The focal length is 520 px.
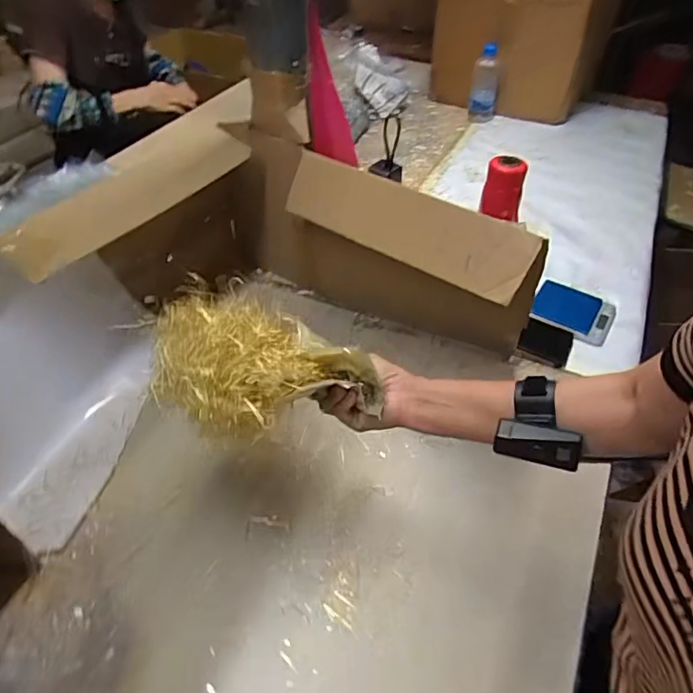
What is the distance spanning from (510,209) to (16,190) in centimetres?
102.4

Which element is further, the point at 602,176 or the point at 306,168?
the point at 602,176

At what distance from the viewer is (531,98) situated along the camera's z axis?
149.7cm

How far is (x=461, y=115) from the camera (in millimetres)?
1609

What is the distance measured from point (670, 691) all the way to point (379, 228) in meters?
0.551

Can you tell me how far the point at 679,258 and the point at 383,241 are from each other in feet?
4.399

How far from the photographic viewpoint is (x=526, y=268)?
0.604 meters

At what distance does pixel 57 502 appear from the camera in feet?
2.131

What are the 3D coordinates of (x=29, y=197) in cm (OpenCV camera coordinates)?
(-68.6, -32.3, 112.3)

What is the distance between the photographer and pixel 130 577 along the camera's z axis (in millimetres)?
592

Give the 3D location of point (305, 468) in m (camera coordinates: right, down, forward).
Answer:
(-0.054, 0.163, 0.691)

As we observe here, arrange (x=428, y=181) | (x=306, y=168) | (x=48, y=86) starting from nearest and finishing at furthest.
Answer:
(x=306, y=168) < (x=428, y=181) < (x=48, y=86)

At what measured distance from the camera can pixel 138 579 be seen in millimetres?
591

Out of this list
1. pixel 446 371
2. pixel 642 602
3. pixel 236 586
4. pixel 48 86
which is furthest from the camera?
pixel 48 86

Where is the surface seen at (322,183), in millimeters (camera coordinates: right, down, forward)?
(-33, -226, 717)

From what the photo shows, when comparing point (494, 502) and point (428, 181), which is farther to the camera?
point (428, 181)

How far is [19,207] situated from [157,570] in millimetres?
896

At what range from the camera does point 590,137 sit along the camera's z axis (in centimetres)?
143.2

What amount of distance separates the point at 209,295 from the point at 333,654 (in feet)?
1.318

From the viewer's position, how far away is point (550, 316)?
2.852 feet

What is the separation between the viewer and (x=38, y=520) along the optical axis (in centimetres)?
64.0

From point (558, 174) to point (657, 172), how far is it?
0.277 metres

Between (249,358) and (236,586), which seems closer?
(249,358)
